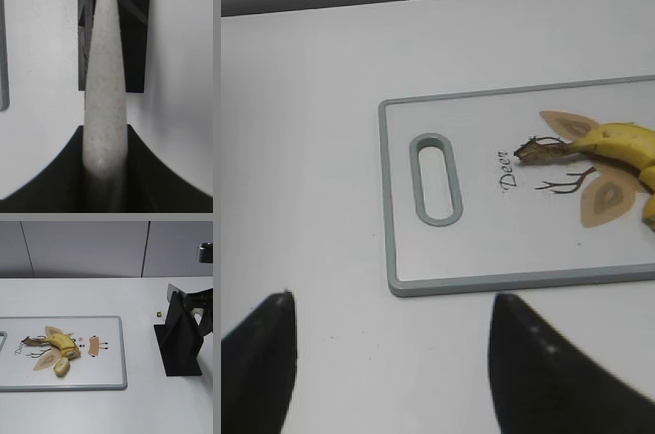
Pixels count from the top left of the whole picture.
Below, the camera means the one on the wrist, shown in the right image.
* **forward distance from the gripper tips along the tool axis to the board located at (492,245):** 26.0 centimetres.
* **the board located at (492,245) left/right of gripper:** Right.
* **approach-axis distance from the fingertips to the banana located at (626,143):** 31.4 centimetres.
* **the banana located at (626,143) lateral offset from jaws:** Right by 20.2 centimetres.
